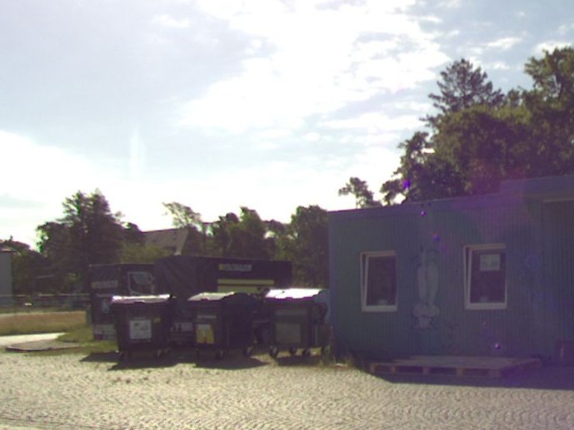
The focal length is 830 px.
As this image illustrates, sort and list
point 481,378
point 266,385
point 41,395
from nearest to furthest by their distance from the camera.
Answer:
1. point 481,378
2. point 266,385
3. point 41,395

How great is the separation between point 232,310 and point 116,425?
26.6ft

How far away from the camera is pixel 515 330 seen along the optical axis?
1420 cm

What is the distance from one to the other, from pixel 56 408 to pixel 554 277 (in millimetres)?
8029

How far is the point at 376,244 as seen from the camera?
54.1 feet

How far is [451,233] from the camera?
15210 mm

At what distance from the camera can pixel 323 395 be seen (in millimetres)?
11490

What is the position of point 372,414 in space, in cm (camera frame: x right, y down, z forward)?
(100, 229, 968)

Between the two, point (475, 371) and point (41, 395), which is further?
point (41, 395)

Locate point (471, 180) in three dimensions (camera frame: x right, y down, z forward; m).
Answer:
(9.06, -1.73, 40.34)

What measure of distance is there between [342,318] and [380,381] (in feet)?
13.3

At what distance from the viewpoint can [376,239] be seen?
1644 centimetres

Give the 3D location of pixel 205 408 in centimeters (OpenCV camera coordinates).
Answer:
(-105, 252, 1142)

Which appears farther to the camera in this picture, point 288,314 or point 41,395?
point 288,314

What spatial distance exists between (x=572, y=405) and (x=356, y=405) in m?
2.77

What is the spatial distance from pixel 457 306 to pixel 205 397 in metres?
5.19

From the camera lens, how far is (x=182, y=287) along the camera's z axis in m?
21.9

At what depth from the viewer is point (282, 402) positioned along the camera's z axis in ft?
36.6

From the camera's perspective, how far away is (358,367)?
1511 cm

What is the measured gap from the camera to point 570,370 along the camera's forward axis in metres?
12.6

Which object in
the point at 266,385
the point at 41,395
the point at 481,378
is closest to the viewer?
the point at 481,378

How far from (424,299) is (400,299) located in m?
0.56

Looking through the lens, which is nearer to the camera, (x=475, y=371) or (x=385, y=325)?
(x=475, y=371)
